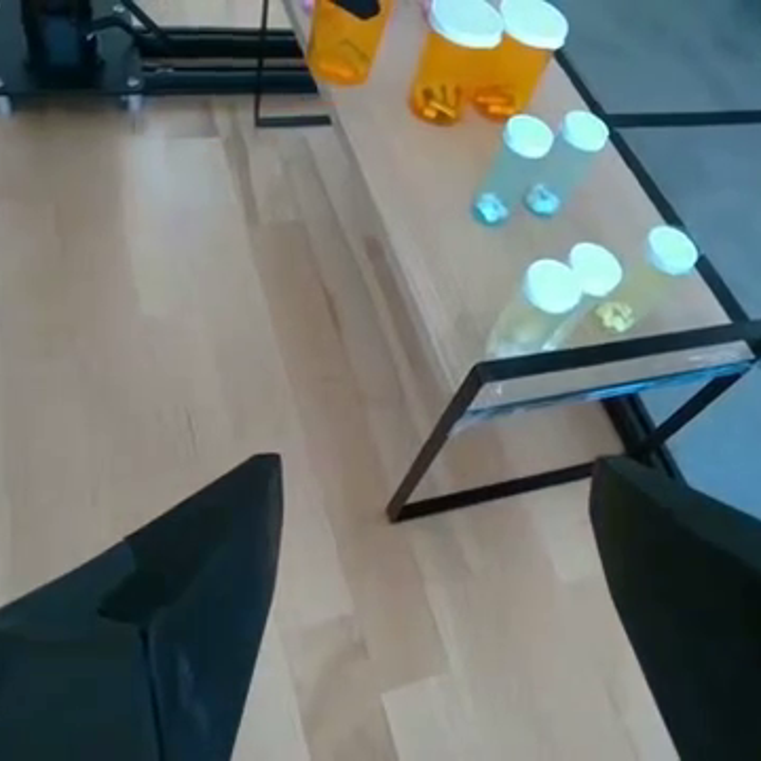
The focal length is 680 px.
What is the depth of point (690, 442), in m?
1.659
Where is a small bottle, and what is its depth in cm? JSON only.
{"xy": [525, 146], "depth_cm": 36.8}
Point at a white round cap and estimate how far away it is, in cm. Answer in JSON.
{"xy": [595, 265], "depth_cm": 32.6}
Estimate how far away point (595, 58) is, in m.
2.526
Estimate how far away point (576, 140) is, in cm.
38.5
